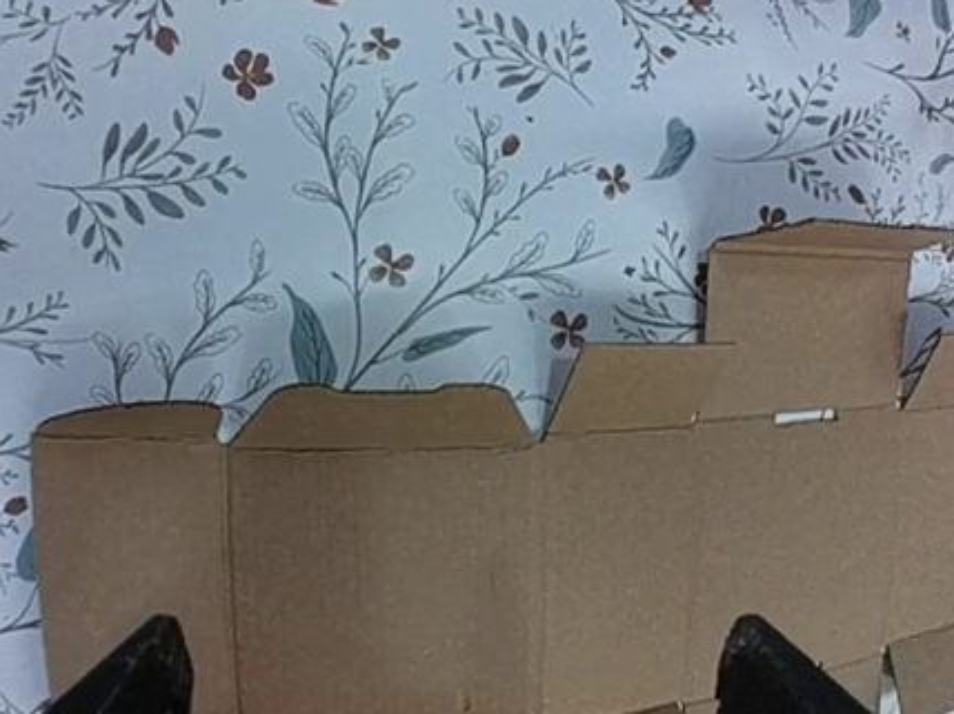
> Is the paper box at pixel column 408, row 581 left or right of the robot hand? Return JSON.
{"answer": "left"}
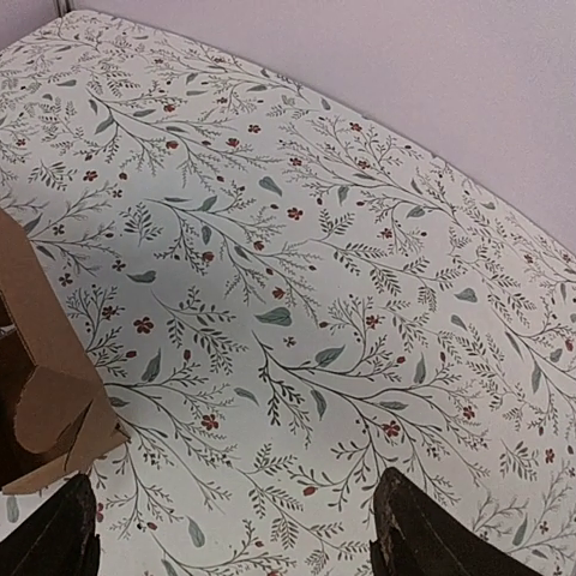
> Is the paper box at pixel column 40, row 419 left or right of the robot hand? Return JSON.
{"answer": "left"}
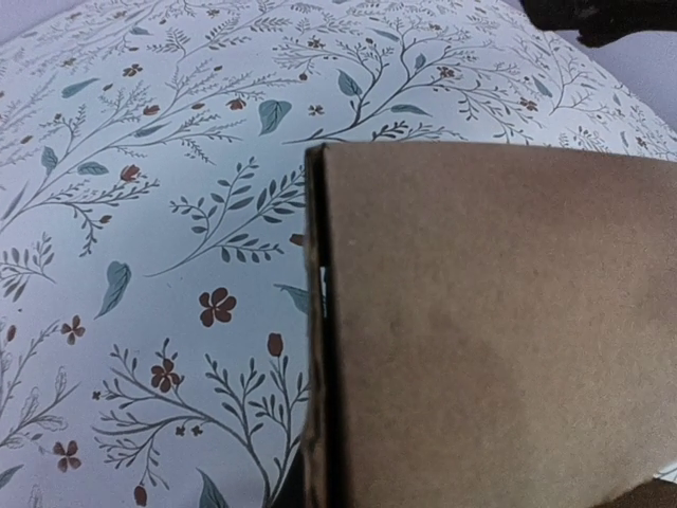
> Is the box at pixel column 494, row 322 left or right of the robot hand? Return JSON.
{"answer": "right"}
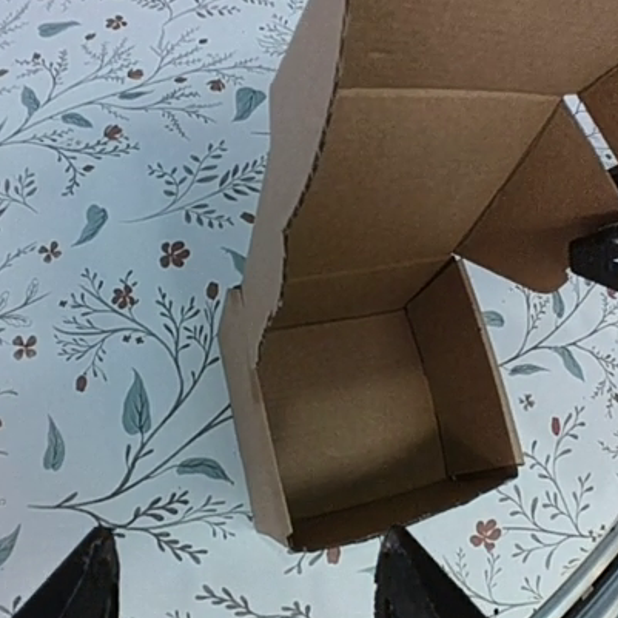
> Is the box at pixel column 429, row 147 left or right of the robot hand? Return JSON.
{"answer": "right"}
